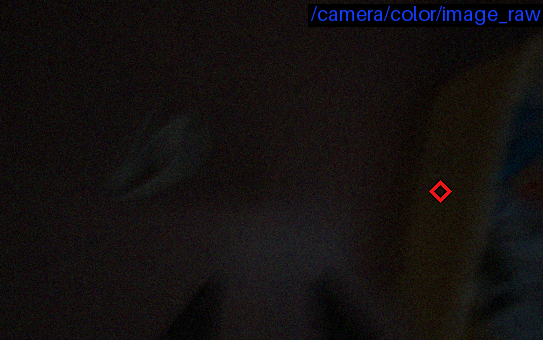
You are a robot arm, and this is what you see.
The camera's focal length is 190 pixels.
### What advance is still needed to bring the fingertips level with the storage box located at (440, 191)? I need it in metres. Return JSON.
{"estimate_m": 0.054}

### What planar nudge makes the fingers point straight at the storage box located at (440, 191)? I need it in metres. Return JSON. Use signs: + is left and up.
{"left_m": -0.124, "up_m": 0.015}

